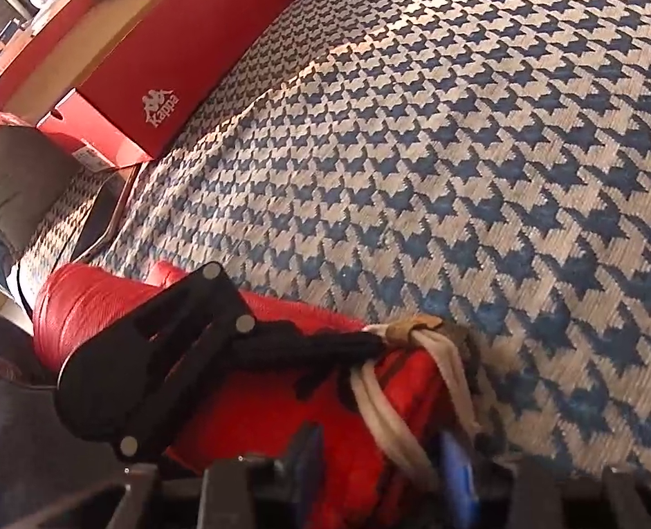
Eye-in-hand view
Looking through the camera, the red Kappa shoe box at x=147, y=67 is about 22.6 inches away.
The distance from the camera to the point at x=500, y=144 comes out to 10.5 inches.
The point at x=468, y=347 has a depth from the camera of 8.2 inches.
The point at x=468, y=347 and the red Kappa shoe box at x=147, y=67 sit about 21.2 inches from each other.
